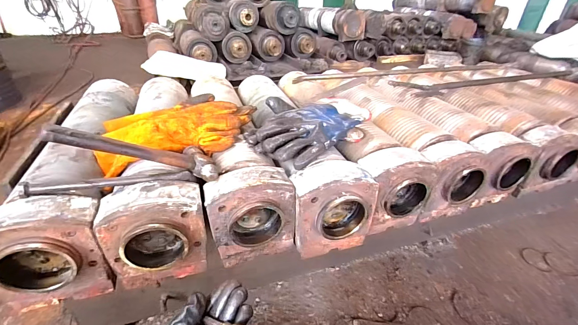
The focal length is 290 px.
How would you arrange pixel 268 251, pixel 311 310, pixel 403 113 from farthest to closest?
pixel 311 310 → pixel 403 113 → pixel 268 251

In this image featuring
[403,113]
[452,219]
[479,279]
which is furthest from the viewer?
[452,219]

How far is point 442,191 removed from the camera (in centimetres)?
66.3

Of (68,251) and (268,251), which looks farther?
(268,251)

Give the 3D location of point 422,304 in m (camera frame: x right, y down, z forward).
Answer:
(0.465, 0.495, 1.003)

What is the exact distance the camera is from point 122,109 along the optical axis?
81.6 centimetres

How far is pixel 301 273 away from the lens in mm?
1046

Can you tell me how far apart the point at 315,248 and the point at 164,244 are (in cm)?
28.9

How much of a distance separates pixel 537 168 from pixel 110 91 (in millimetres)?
1241

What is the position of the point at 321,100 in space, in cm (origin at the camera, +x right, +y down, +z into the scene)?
(8.2, -15.4, 71.9)

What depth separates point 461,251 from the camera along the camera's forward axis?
1.238 m

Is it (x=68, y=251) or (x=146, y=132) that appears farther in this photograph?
(x=146, y=132)

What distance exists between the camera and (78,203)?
0.468 m

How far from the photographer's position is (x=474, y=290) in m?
1.078

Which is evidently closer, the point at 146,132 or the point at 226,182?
the point at 226,182

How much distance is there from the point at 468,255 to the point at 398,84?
0.802 metres

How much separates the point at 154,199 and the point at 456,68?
1357 mm

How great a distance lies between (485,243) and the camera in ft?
4.226

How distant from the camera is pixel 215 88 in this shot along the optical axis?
94.0 cm

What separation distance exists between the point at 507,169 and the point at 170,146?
31.07 inches

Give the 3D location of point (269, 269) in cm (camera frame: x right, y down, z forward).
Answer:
(-6.8, 38.0, 102.0)

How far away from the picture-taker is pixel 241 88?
3.333 ft

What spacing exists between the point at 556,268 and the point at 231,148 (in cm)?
153.2
